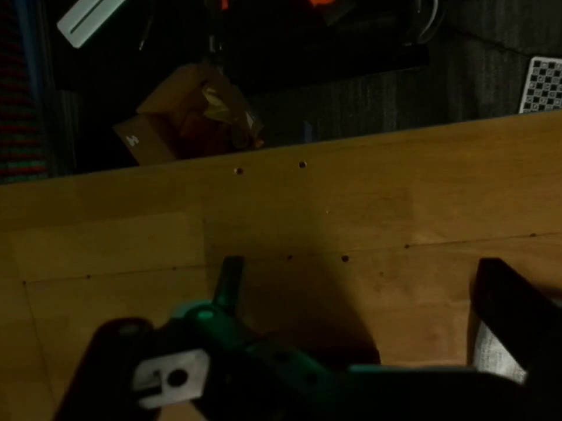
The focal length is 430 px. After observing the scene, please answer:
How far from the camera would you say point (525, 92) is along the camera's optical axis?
1.373m

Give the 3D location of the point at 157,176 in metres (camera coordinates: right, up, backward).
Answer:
(-0.164, 0.045, -0.570)

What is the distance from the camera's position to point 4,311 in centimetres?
63.5

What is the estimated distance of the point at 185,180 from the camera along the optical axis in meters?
0.565

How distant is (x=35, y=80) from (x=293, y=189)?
1302 millimetres

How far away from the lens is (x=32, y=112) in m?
1.426

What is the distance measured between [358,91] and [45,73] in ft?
3.568

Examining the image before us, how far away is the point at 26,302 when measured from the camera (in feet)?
2.057

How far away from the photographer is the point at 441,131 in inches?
19.89

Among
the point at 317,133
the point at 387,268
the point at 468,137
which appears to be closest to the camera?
the point at 468,137

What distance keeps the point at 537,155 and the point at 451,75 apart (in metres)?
1.009

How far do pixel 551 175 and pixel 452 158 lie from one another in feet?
0.369

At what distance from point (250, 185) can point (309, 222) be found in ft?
0.295

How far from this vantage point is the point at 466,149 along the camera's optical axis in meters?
0.505

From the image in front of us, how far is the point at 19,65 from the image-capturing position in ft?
4.521

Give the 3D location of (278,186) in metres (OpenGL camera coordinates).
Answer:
(-0.003, 0.031, -0.547)

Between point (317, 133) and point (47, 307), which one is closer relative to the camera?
point (47, 307)

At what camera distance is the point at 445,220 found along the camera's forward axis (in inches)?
20.56

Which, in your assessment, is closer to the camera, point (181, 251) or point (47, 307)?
point (181, 251)

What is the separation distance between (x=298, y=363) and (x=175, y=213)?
0.506 m

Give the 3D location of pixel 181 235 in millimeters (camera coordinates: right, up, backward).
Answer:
(-133, -34, -577)

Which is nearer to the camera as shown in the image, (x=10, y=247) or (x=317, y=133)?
(x=10, y=247)

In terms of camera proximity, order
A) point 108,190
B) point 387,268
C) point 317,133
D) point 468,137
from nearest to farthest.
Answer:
point 468,137
point 387,268
point 108,190
point 317,133
